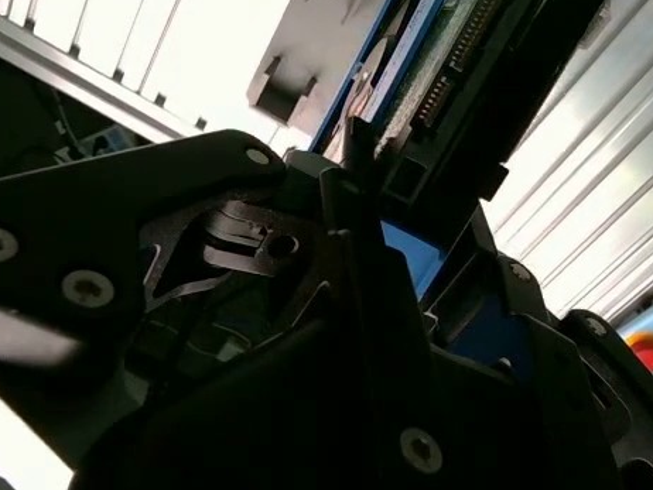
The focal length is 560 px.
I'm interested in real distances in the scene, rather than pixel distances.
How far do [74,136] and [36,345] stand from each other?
1.506 metres

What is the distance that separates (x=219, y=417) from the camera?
70 millimetres

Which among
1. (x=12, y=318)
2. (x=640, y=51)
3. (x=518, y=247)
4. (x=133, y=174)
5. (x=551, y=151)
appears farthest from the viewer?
(x=518, y=247)

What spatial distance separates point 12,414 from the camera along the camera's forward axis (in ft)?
0.227

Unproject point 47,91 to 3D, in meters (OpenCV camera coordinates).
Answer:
(-0.673, -0.373, 1.366)

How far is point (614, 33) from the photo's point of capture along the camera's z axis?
405 mm

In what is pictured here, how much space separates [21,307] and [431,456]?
5.2 cm

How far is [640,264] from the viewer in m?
0.518

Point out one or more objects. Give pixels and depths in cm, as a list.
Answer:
- disk [475, 78]: 12.2 cm

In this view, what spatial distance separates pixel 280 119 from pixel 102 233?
36.8 centimetres

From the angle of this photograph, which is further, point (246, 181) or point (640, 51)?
point (640, 51)

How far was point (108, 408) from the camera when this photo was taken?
0.073 m

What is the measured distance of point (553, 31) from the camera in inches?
4.54

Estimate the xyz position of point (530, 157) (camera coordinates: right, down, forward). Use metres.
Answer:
(0.177, -0.076, 0.472)

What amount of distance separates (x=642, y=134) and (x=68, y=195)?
0.479 metres

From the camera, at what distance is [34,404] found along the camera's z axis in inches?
2.79

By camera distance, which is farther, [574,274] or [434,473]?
[574,274]

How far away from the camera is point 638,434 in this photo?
0.330 ft
